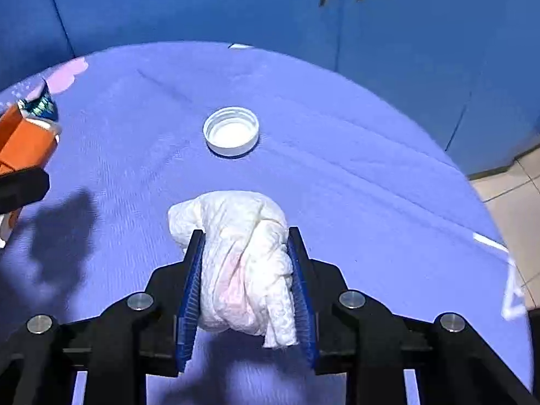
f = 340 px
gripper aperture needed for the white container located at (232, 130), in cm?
Around 4.0 centimeters, I'd say.
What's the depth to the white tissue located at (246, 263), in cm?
Its depth is about 9.9 centimeters.
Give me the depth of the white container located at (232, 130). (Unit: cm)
The depth is 24.0 centimeters.
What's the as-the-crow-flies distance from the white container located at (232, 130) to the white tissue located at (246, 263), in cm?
My estimate is 15.0 centimeters.
